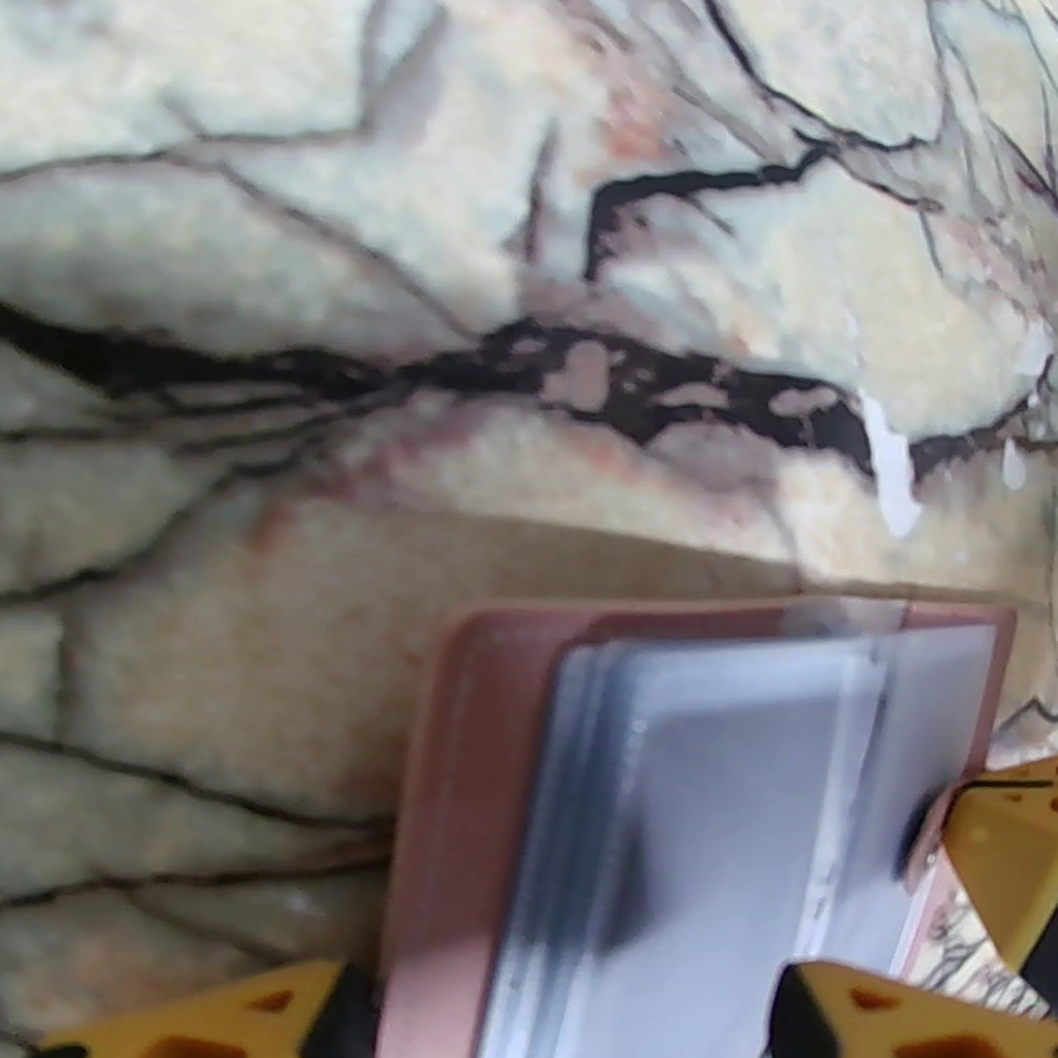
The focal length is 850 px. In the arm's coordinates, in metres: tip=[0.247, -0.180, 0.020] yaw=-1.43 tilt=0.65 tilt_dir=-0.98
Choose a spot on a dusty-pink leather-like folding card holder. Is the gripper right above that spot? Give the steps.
Dusty-pink leather-like folding card holder: pixel (481, 716)
Where the gripper would land: (525, 967)
Error right in the picture ≈ -0.004 m
Error up in the picture ≈ 0.034 m
Picture right, in the arm's axes = (cos(yaw), sin(yaw)) = (cos(-1.43), sin(-1.43)) = (0.140, -0.990)
Picture up, in the arm's axes = (-sin(yaw), cos(yaw)) = (0.990, 0.140)
Move = error right · picture right + error up · picture up = -0.004 · (0.140, -0.990) + 0.034 · (0.990, 0.140) = (0.033, 0.009) m
Goal = tip + move = (0.247, -0.180) + (0.033, 0.009) = (0.280, -0.171) m
Distance to move = √(0.033² + 0.009²) = 0.034 m
Lined up (within 0.02 m)? 0.034 ≥ 0.02, so no
